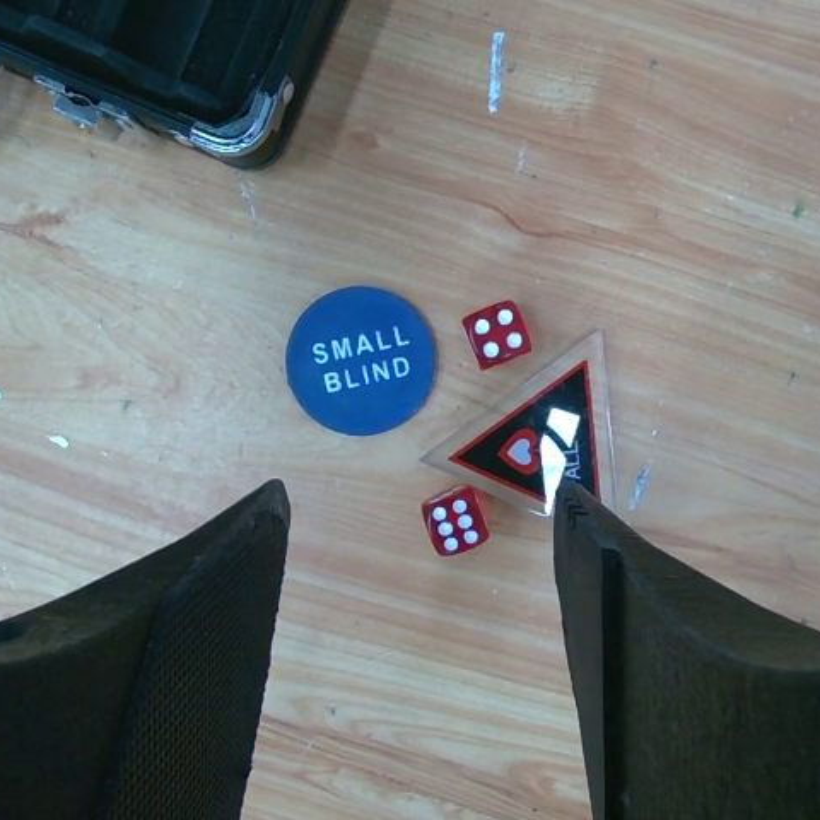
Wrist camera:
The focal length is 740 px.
**How wide is the blue chip where the fingers would close on it (mm)? Just the number.**
47

**At what distance from the camera does the blue chip appear (mm)? Just the number.**
236

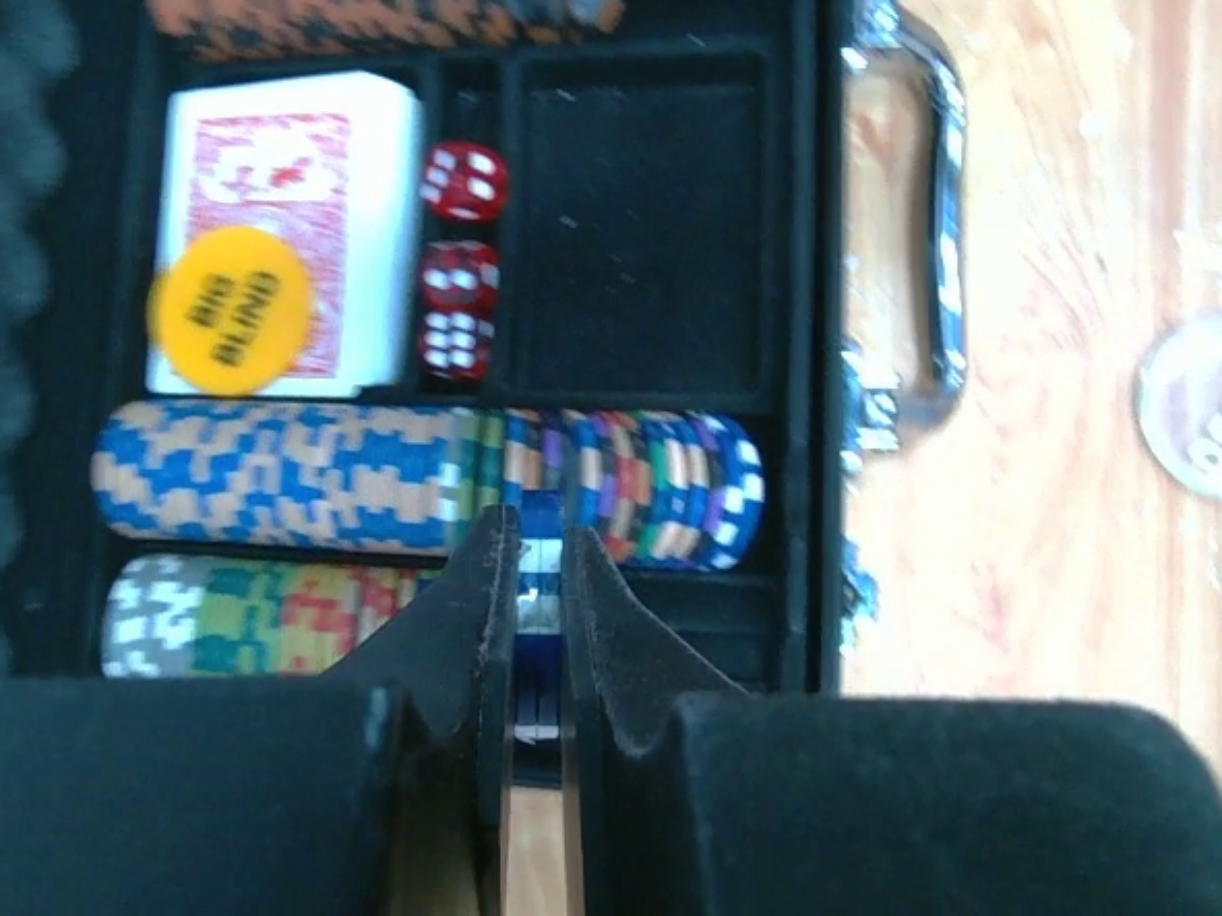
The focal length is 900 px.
**How wide is the yellow BIG BLIND button where the fingers would close on it (mm)? Just the number.**
46

**At what distance from the camera does the yellow BIG BLIND button appear (mm)? Just the number.**
252

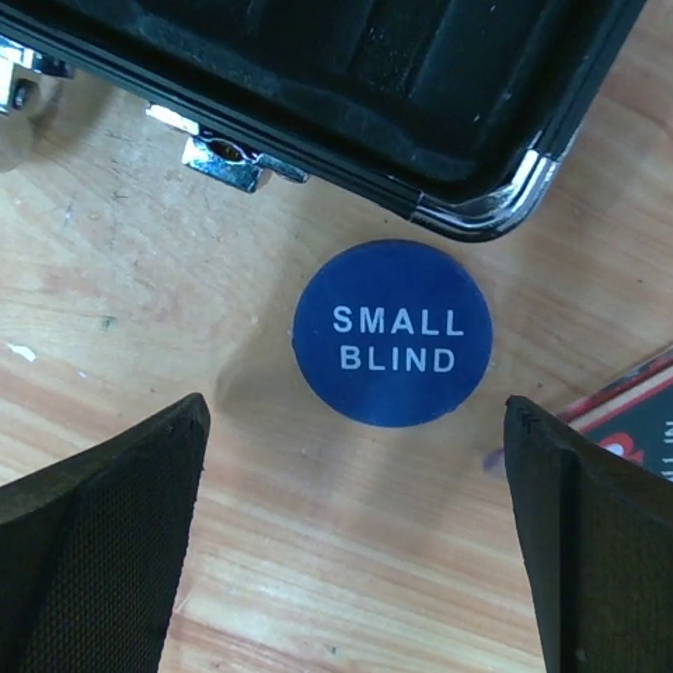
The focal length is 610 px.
**How wide is the blue SMALL BLIND button where the fingers would close on it (mm)? Just the number.**
48

**At what distance from the camera does the blue SMALL BLIND button appear (mm)? Just the number.**
144

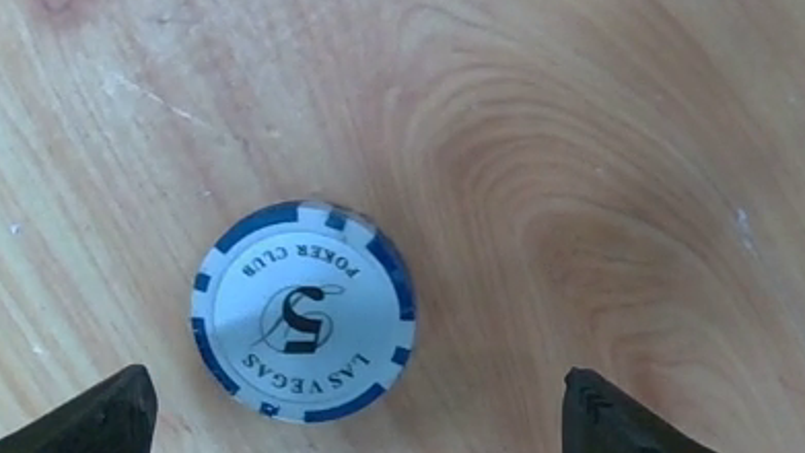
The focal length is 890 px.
**How wide is the blue-and-white poker chip where the fingers would close on it (mm)? Just the number.**
40

**At what distance from the camera does the blue-and-white poker chip appear (mm)? Just the number.**
156

